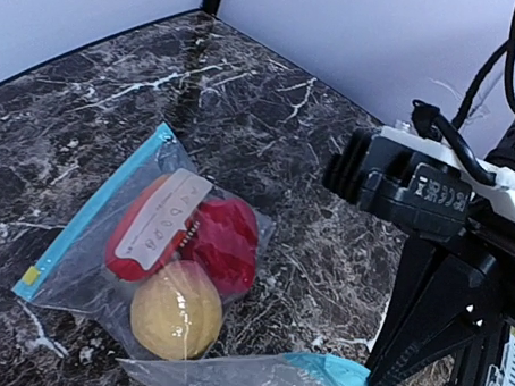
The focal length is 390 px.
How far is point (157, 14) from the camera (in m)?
0.691
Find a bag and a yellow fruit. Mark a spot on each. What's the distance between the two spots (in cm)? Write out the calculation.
Bag: at (152, 260), depth ~ 27.6 cm
Yellow fruit: at (175, 305), depth ~ 27.8 cm
Gap across the image ~ 3.8 cm
Depth gap = 27.8 - 27.6 = 0.2 cm
Distance = sqrt(gap across the image**2 + depth gap**2) = sqrt(3.8**2 + 0.2**2) = 3.8 cm
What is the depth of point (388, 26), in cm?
65.5
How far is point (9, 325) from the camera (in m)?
0.281
